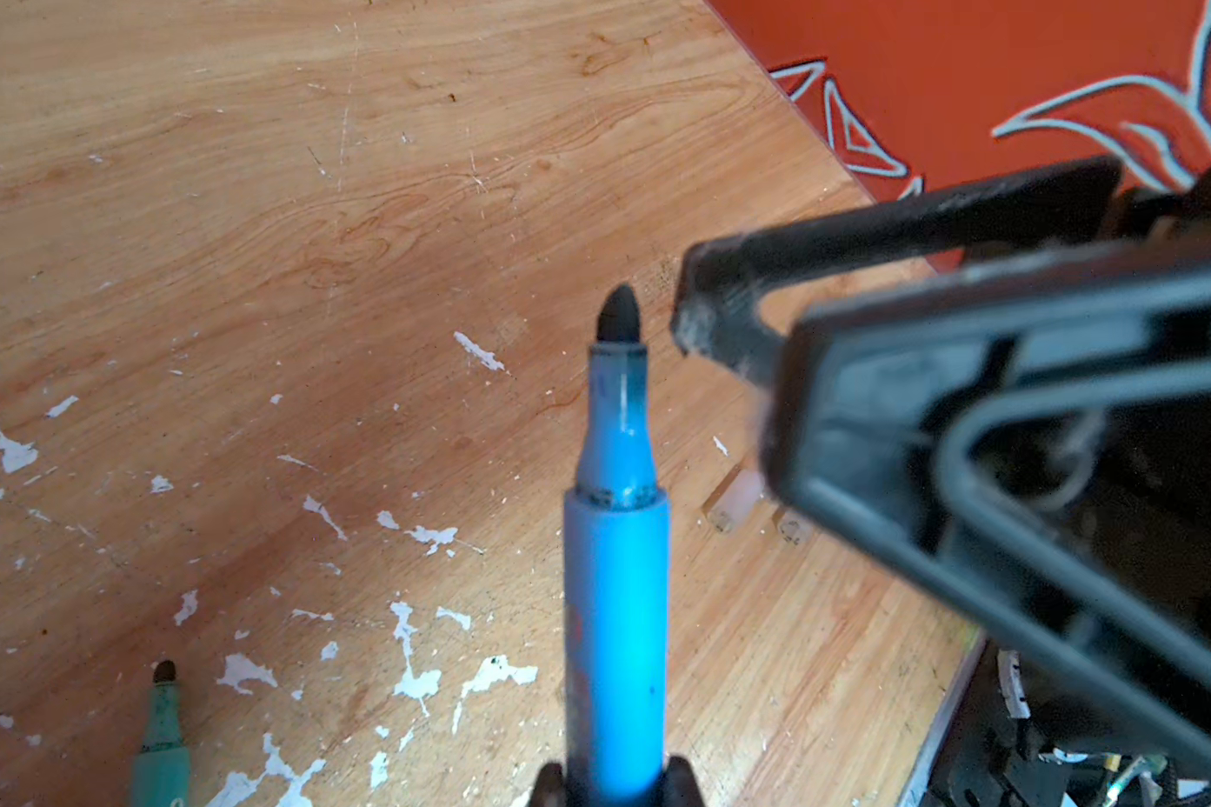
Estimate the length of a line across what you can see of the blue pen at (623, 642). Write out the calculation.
Real size ~ 1.4 cm
Edges: (566, 642), (666, 642)
Size in pixels = 666 - 566 = 100 px
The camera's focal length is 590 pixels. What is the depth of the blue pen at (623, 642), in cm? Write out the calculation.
Depth = focal length * real size / size in pixels = 590 * 1.4 / 100 = 8.3 cm
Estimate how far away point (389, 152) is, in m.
0.313
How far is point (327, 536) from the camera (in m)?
0.234
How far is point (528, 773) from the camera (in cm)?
23.1
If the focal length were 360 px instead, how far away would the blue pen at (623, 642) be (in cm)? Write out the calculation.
Depth = focal length * real size / size in pixels = 360 * 1.4 / 100 = 5.0 cm
